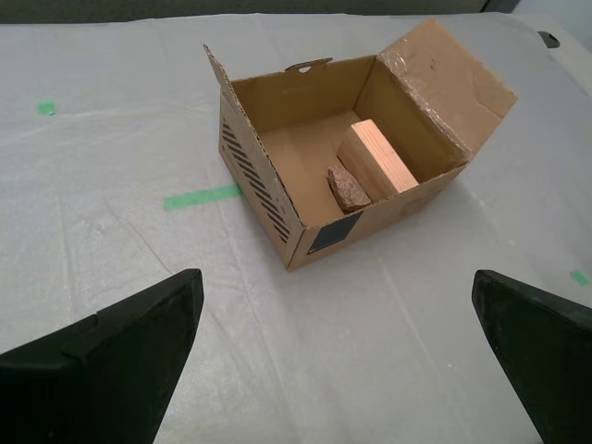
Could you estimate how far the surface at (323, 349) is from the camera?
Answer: 0.385m
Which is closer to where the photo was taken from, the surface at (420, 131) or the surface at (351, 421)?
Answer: The surface at (351, 421)
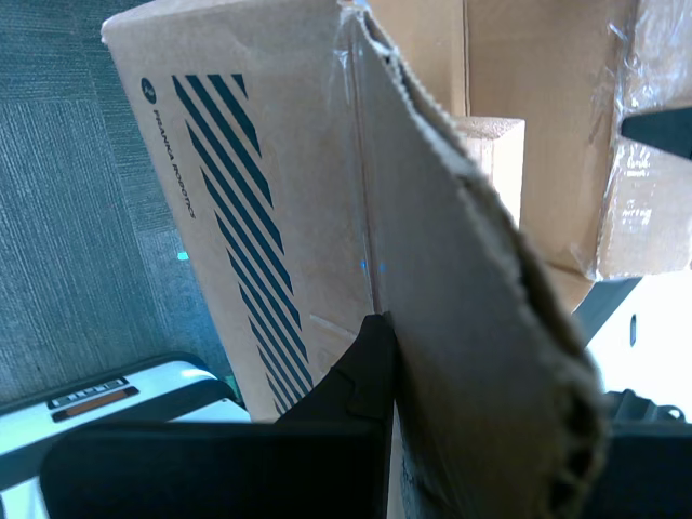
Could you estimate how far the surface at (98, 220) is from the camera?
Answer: 0.775m
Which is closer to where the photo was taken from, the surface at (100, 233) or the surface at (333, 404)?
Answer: The surface at (333, 404)
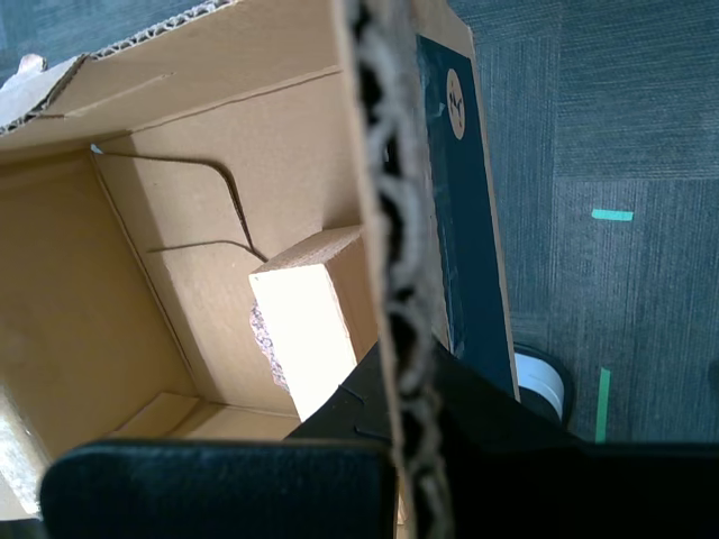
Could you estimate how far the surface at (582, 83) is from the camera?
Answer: 0.267m
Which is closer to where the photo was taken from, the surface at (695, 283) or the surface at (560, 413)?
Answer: The surface at (695, 283)
